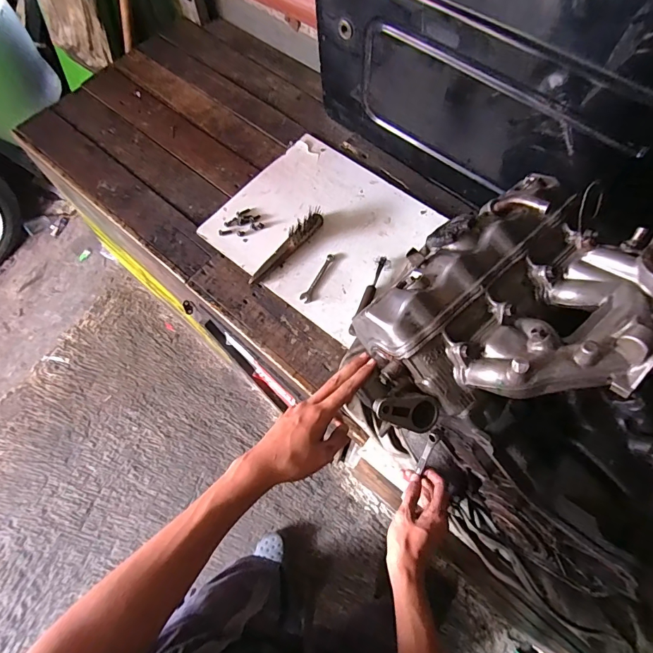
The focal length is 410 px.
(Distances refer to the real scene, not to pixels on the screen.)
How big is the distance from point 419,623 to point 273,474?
0.758 ft

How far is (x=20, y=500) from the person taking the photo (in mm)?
1223

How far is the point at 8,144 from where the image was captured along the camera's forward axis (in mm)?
1538

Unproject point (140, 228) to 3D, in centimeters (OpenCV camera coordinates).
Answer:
(-39.5, -20.9, 86.7)

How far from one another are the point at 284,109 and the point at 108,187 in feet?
1.489

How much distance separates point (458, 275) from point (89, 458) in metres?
1.312

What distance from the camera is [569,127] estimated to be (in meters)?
0.619

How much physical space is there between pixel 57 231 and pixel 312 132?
136.1 cm

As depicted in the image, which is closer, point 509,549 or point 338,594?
point 509,549

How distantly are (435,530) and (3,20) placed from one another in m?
1.954

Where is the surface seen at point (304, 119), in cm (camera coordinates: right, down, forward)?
(-5.2, -50.1, 98.6)

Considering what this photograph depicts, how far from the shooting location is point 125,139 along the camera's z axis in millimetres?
972

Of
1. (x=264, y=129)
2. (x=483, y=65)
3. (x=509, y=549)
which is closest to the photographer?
(x=509, y=549)

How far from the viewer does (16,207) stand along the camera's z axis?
165.2 cm

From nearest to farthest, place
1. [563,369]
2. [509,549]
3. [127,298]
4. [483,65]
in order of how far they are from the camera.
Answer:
[563,369], [509,549], [483,65], [127,298]

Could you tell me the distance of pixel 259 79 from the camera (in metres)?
1.047

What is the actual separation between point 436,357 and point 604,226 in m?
0.420

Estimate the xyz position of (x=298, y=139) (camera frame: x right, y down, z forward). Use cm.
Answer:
(-6.5, -43.7, 95.1)

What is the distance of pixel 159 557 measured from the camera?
360 mm

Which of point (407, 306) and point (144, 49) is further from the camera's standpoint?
point (144, 49)

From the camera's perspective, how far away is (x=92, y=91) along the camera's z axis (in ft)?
3.438

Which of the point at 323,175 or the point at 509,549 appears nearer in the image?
the point at 509,549

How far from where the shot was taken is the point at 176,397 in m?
1.379
